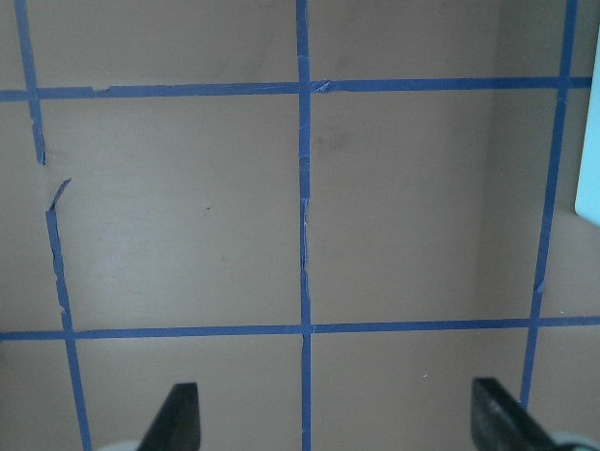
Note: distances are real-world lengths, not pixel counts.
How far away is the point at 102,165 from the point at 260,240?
0.17m

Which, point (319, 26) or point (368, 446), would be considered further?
point (368, 446)

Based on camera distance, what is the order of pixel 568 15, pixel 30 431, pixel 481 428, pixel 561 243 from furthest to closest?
pixel 30 431, pixel 561 243, pixel 568 15, pixel 481 428

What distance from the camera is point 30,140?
41.3 cm

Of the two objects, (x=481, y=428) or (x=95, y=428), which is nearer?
(x=481, y=428)

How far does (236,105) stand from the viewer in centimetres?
40.7

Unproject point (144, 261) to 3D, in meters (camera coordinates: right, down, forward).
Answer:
(-0.155, 0.036, 0.445)

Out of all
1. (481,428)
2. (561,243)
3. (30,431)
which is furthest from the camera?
(30,431)

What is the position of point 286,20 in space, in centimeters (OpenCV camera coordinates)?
(-1.1, -17.9, 38.9)

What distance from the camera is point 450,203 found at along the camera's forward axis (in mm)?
432

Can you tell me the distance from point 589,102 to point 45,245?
53.6 cm

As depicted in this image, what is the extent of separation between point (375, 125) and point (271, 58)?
0.11m

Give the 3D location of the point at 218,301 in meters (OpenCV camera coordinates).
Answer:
(-0.083, 0.078, 0.457)

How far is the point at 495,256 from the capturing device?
44.7cm

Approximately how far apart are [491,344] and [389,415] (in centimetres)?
13.6

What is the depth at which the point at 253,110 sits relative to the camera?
40.9 cm

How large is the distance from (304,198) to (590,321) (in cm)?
33.0

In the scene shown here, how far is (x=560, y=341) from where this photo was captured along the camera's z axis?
1.548 ft

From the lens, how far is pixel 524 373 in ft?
1.58

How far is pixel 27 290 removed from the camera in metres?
0.45

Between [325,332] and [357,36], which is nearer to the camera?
[357,36]

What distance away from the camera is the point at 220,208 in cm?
43.2

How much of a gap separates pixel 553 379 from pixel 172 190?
17.72 inches
